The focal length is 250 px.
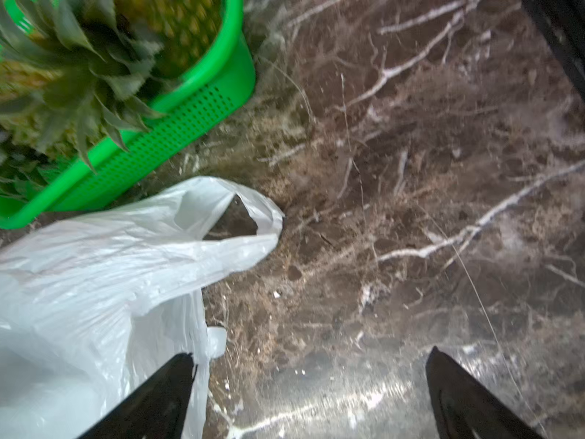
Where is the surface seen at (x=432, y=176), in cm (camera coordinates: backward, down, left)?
(-22.7, -3.8, -13.4)

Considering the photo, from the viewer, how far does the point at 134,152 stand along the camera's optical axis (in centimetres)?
28.8

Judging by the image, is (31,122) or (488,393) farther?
(31,122)

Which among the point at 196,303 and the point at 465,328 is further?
the point at 196,303

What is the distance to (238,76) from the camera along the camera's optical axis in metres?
0.26

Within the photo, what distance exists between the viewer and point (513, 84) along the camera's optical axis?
21.1cm

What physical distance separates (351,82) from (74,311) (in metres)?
0.34

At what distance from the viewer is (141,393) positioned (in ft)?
0.26

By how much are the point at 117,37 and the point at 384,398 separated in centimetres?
35.4

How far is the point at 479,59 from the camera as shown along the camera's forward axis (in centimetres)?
22.3

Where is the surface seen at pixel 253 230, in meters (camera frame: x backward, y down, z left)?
(-0.290, 0.012, 0.044)

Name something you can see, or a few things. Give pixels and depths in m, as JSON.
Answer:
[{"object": "green basket", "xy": [195, 114], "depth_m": 0.272}, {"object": "white plastic bag", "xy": [67, 304], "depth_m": 0.225}, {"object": "brown marble table", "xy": [453, 197], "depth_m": 0.218}]

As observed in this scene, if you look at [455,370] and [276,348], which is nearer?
[455,370]

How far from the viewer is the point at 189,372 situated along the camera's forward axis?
3.88 inches

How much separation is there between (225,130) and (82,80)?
15.3 cm

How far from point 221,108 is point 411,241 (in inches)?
9.59

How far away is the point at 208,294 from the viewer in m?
0.30

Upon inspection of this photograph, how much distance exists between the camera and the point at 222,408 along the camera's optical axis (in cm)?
28.0
